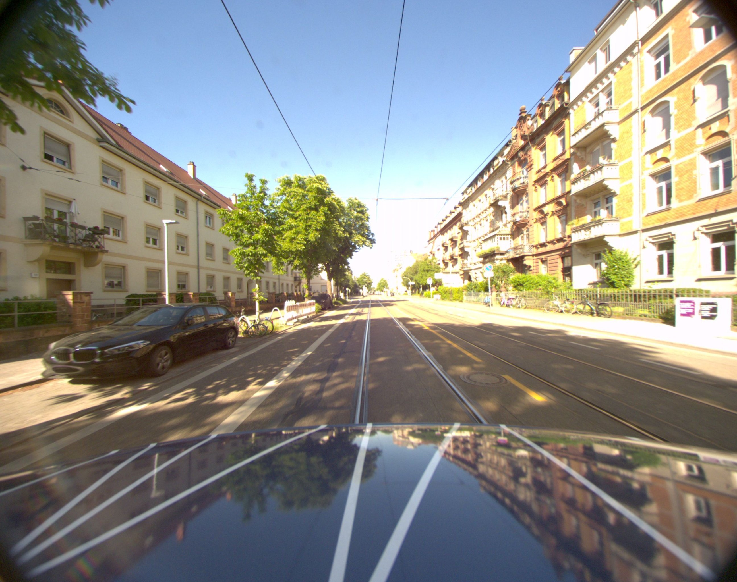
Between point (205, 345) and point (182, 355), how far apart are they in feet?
7.86

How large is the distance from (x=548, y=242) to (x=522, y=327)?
60.2 feet

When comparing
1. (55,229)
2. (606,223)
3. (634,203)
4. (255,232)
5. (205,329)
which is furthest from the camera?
(606,223)

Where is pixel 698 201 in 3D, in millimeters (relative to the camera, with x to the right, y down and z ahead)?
(16812, -4751, 13245)

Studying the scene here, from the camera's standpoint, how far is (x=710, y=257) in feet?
43.5

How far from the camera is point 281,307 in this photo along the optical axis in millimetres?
25609

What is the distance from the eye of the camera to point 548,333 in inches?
369

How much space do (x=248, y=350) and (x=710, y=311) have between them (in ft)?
47.9

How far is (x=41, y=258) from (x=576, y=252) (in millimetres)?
32839

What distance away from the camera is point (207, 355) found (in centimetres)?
700

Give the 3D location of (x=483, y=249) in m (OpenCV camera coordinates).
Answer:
(14.28, -5.50, 32.50)

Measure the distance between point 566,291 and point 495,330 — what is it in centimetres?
858

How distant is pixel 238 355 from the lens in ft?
25.7

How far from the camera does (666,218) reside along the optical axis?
1472cm

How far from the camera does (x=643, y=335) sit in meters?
8.20

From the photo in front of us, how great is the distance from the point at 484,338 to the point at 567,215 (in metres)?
20.7

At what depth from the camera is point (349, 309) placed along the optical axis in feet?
82.9

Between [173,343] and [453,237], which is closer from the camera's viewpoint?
[173,343]

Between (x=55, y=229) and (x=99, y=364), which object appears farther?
(x=55, y=229)

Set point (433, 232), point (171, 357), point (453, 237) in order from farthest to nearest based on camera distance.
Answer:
point (433, 232), point (453, 237), point (171, 357)

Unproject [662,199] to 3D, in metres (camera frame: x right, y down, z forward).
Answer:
(17.07, -5.48, 15.12)

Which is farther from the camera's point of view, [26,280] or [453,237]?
[453,237]

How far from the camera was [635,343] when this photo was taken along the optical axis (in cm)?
758
